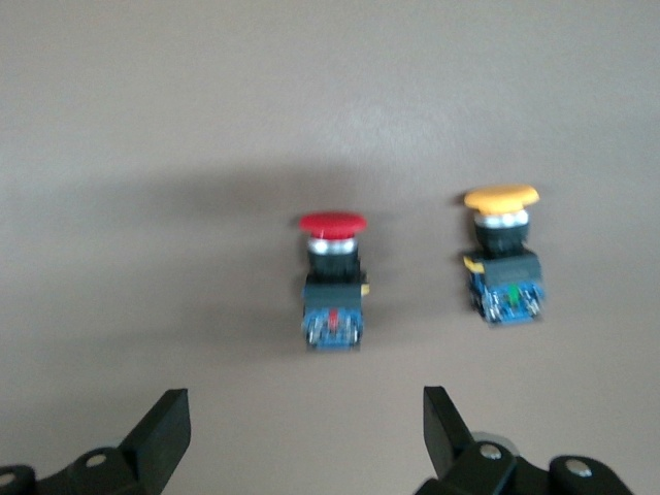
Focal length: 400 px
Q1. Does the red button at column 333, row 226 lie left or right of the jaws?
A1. Should be right.

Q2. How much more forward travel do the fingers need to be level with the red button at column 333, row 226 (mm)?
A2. 61 mm along the approach axis.

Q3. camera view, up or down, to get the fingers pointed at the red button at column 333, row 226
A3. Up from the camera's view.

